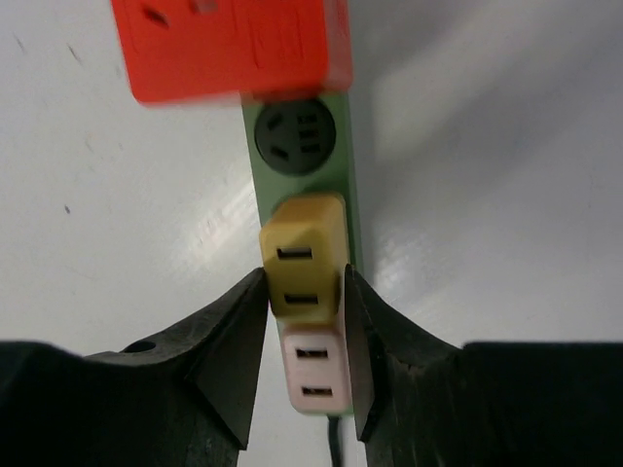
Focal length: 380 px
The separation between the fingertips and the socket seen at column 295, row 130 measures 65 mm.
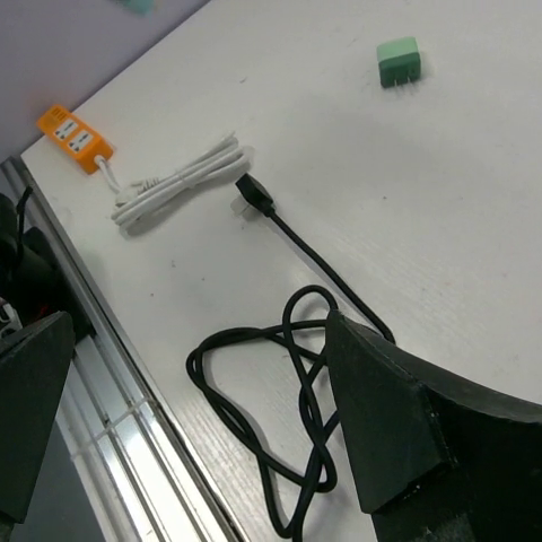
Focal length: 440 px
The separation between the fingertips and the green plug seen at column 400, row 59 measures 448 mm.
